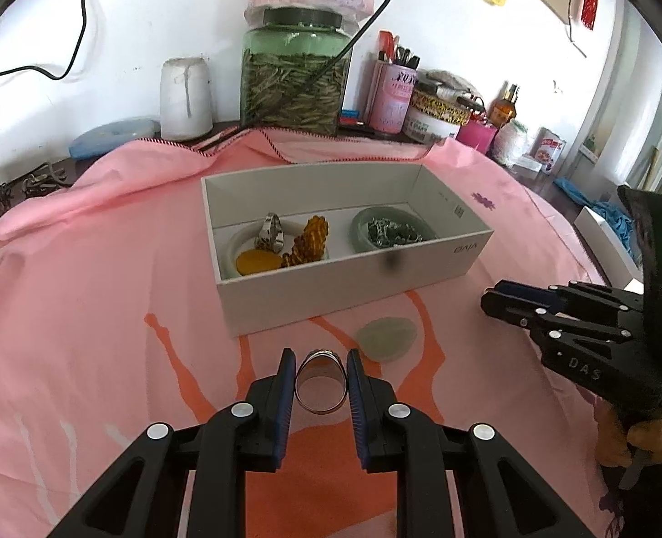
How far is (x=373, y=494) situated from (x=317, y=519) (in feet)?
0.095

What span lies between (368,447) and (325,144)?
29.6 cm

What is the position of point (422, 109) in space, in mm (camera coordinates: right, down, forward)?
(144, -251, 373)

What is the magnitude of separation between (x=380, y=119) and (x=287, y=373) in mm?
409

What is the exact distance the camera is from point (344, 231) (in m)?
0.214

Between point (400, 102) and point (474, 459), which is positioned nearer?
point (474, 459)

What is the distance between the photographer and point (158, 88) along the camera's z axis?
0.286 metres

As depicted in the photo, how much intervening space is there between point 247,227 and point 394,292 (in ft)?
0.361

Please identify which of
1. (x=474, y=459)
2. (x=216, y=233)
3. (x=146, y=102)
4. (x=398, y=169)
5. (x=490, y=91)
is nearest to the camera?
(x=474, y=459)

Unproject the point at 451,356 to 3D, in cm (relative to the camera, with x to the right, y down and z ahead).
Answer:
(7.5, 5.3, 15.7)

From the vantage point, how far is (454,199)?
206 mm

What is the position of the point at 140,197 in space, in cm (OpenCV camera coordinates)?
(-17.4, -6.9, 20.9)

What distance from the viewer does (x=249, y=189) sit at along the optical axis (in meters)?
0.184

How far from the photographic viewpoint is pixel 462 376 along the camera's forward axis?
0.148 metres

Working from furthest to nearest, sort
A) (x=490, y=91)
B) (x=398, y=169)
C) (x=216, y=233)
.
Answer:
(x=490, y=91) → (x=398, y=169) → (x=216, y=233)

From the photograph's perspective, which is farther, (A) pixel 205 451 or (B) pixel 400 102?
(B) pixel 400 102

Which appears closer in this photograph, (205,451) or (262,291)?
(205,451)

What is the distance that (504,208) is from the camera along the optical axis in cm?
31.2

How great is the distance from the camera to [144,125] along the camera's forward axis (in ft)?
0.957

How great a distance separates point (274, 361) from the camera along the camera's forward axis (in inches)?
5.44

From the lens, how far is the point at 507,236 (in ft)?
0.873

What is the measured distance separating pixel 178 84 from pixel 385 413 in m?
0.378

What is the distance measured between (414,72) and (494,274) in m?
0.320
